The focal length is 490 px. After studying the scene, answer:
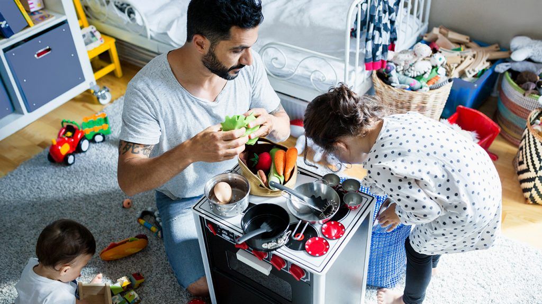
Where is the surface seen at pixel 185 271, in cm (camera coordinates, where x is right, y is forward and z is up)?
(-30, 168, -41)

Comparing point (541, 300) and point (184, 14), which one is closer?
point (541, 300)

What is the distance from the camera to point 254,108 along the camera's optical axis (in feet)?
5.50

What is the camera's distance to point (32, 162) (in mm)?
2375

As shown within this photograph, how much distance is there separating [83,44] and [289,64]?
1100 mm

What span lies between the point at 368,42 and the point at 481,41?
2.86 feet

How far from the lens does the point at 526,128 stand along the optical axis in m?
2.11

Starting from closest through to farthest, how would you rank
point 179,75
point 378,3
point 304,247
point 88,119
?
point 304,247, point 179,75, point 378,3, point 88,119

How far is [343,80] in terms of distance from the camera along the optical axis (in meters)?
2.16

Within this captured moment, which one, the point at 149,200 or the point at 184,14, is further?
the point at 184,14

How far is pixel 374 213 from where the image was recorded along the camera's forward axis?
1688mm

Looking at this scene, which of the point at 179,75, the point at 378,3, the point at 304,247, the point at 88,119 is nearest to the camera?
the point at 304,247

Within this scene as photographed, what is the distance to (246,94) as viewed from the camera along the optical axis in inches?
64.5

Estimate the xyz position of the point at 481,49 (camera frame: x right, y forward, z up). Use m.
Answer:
(1.08, 2.50, 0.53)

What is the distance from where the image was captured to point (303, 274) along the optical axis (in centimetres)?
118

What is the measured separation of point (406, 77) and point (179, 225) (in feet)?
4.17

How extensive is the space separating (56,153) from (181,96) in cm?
111

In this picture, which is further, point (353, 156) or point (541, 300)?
point (541, 300)

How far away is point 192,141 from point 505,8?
6.45ft

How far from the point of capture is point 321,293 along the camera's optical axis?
1.20 m

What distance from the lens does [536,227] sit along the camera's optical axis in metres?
1.96

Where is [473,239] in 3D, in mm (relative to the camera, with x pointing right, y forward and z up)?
(589, 1409, -255)

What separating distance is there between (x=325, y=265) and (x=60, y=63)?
1.92 metres
